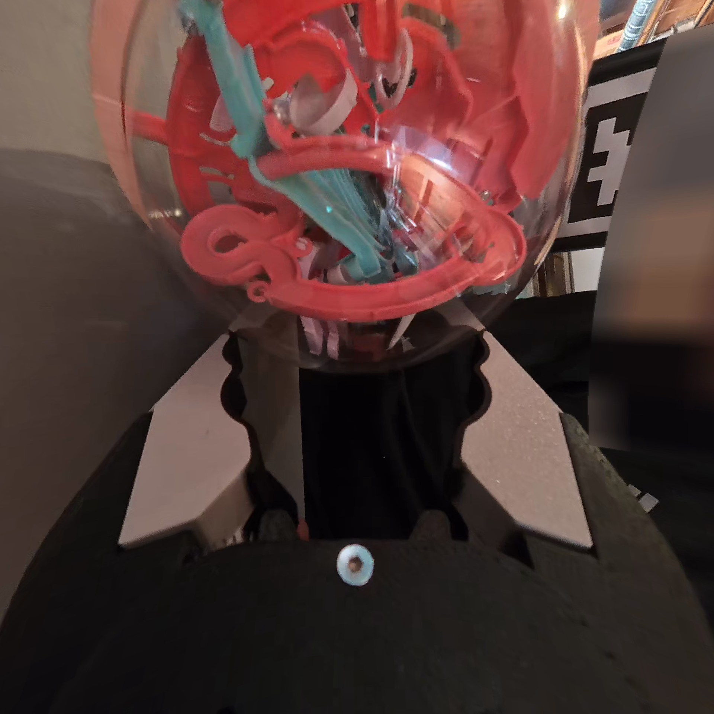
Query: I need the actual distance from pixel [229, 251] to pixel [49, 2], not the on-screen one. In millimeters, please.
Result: About 137 millimeters.
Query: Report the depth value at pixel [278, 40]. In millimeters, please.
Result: About 62 millimeters.
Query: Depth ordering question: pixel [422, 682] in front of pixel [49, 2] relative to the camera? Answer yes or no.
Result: Yes.
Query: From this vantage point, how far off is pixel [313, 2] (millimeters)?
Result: About 59 millimeters.
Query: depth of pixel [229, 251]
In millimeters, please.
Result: About 80 millimeters.
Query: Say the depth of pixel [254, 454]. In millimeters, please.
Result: About 72 millimeters.
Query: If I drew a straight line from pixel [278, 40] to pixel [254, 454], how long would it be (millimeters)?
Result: About 90 millimeters.
